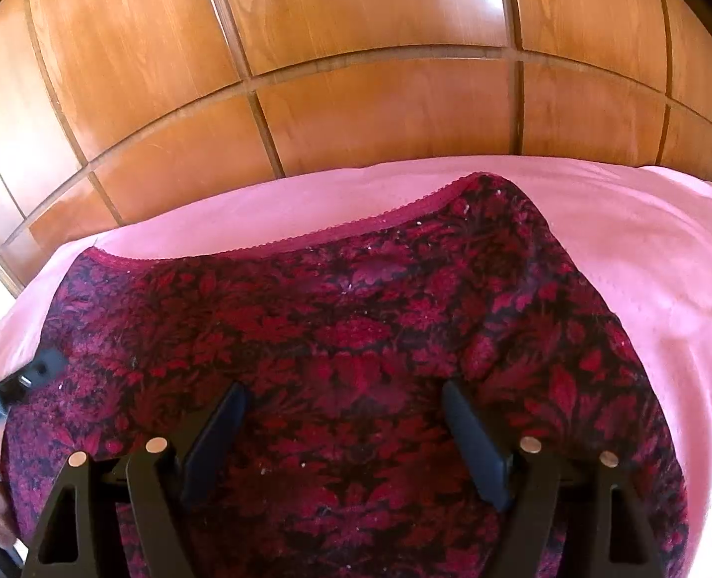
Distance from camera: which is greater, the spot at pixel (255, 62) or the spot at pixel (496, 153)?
The spot at pixel (496, 153)
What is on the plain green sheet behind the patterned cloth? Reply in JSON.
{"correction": "The sheet behind the patterned cloth is pink, not green."}
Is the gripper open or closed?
The gripper is open.
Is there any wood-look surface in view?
Yes, at the top.
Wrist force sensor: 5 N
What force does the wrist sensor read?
5 N
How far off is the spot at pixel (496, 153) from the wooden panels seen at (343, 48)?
10.6 in
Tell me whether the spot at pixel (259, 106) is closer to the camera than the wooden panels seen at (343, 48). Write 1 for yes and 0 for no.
0
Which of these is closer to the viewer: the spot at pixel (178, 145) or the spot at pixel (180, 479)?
The spot at pixel (180, 479)
